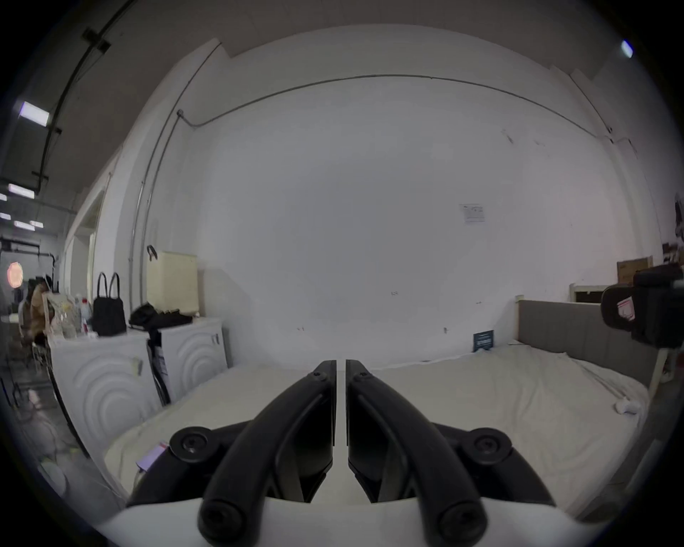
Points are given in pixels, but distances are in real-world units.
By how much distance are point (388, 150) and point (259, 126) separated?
1309 millimetres

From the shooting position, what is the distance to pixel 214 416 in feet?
1.93

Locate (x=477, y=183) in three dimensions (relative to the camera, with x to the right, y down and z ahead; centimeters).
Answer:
(106.0, -71.3, 125.6)

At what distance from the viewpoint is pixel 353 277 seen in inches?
52.58

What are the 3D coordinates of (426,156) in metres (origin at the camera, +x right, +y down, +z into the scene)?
(0.658, -0.925, 1.322)

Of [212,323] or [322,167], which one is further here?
[322,167]

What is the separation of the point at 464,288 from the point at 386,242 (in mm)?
635

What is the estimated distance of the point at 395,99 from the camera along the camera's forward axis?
4.551 feet

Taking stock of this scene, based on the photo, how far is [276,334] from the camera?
137.7cm

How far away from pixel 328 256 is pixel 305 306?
377 mm

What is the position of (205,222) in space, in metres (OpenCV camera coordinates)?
(-1.257, -0.477, 1.546)

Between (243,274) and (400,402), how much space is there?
159.2 cm

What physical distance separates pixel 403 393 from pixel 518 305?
42.68 inches

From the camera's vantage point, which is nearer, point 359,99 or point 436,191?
point 436,191

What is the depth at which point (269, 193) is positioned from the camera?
1.47 m

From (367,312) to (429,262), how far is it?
20.86 inches

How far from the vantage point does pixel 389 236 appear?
132.4cm

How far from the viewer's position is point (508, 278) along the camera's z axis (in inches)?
46.53

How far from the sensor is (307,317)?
1.35 metres

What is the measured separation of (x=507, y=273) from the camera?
1.19m

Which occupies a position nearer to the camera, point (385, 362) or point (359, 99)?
point (385, 362)

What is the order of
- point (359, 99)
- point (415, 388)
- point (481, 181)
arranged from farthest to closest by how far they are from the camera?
point (359, 99)
point (481, 181)
point (415, 388)

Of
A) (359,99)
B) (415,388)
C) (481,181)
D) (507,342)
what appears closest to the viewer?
(415,388)
